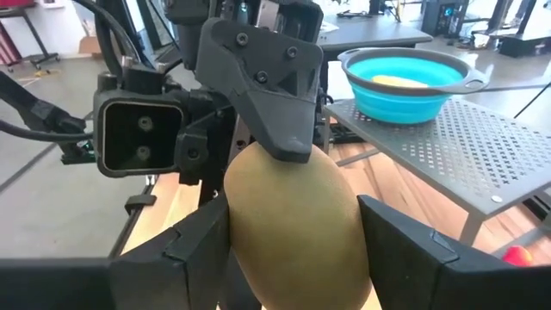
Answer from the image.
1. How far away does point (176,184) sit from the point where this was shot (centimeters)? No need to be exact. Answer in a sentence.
In this image, the depth of point (176,184) is roughly 63 centimeters.
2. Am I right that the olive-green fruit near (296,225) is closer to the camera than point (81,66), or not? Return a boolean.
True
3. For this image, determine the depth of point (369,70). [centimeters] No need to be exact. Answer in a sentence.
Seen from the camera, point (369,70) lies at a depth of 55 centimeters.
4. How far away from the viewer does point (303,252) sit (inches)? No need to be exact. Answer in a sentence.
Seen from the camera, point (303,252) lies at a depth of 3 inches.
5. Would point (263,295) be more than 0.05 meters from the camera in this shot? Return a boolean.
True
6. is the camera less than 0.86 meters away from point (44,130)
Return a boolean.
True
